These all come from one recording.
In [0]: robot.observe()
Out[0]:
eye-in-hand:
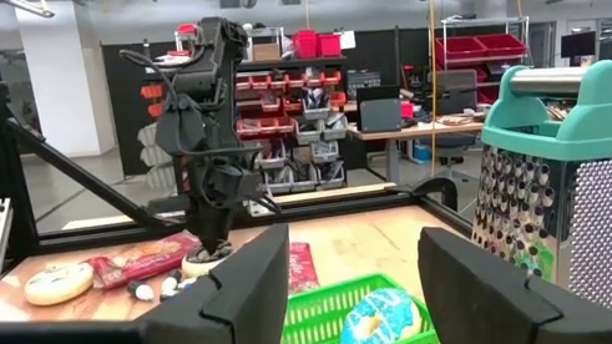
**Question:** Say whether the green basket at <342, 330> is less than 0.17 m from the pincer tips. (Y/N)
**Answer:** N.

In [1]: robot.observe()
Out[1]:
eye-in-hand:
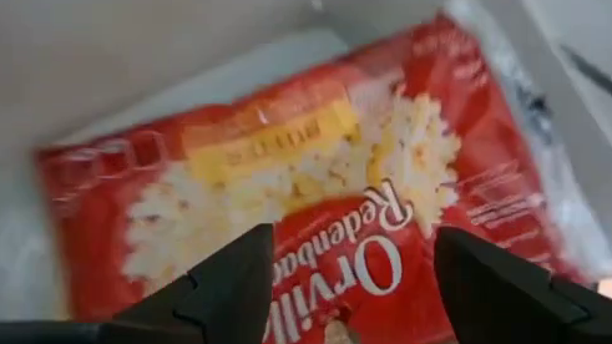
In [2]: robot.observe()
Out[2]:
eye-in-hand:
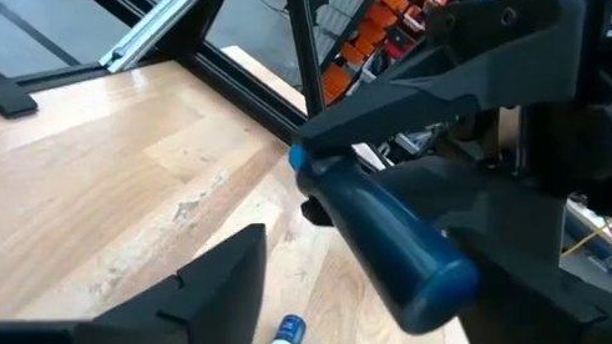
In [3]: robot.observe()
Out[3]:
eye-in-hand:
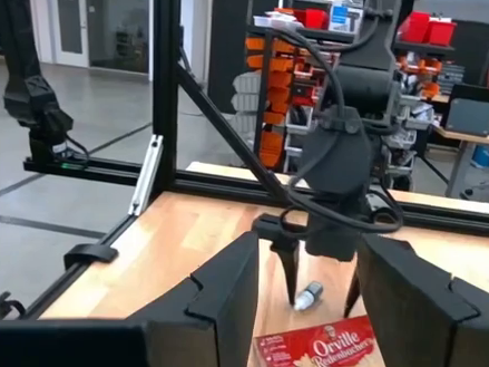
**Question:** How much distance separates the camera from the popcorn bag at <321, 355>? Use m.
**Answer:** Depth: 0.346 m.

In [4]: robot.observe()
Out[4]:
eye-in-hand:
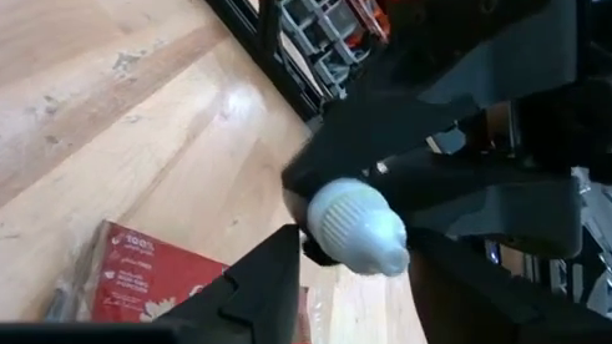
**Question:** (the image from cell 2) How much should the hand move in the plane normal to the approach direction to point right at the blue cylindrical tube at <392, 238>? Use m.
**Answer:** Go 0.006 m right and 0.012 m up.

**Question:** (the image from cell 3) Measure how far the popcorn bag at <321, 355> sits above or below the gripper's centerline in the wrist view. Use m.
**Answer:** Moving 0.221 m down aligns it.

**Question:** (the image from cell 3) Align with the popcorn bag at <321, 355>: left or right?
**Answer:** I'd say right.

